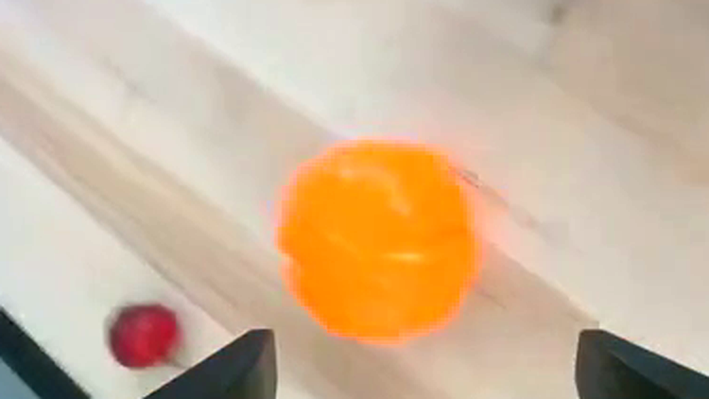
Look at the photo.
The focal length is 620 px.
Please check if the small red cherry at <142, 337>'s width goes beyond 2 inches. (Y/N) N
